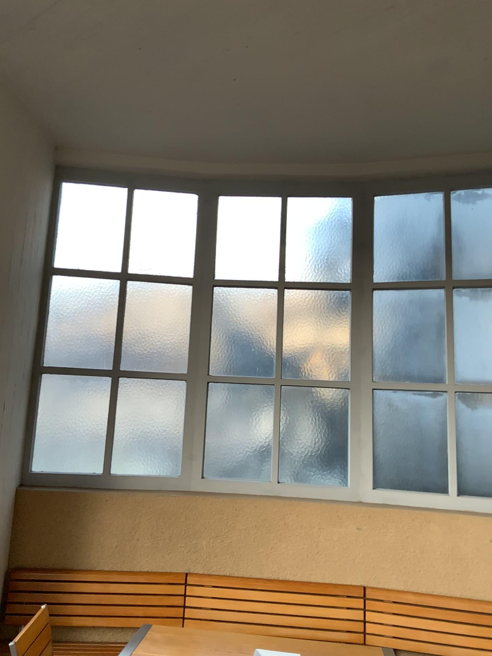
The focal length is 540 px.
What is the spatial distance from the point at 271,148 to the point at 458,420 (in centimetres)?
215

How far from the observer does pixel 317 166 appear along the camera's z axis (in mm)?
3832

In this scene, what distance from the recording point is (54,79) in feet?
9.87

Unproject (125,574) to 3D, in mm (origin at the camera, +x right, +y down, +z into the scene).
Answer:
(-726, 1540, 3305)

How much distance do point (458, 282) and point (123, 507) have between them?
266cm

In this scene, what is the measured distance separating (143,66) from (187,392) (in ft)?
6.76

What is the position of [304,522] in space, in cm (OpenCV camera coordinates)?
(38, 127, 342)

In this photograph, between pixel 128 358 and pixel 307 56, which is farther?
pixel 128 358

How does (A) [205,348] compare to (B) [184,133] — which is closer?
(B) [184,133]

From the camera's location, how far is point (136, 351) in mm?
3812

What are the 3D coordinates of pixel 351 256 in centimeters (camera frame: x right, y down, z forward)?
(76, -46, 387)

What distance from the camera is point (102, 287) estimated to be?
3.88 m

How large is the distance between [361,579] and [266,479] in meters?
0.83

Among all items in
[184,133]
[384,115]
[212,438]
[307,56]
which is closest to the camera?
[307,56]

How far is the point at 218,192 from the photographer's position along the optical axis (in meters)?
4.02

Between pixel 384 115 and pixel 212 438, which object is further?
pixel 212 438

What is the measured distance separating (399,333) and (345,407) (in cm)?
62

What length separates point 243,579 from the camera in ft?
10.9

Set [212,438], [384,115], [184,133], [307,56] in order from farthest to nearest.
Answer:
[212,438] > [184,133] > [384,115] > [307,56]

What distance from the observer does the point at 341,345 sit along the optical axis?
12.4ft

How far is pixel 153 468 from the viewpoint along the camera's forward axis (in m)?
3.66

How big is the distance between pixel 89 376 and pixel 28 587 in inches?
51.9

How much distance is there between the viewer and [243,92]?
3.02 metres
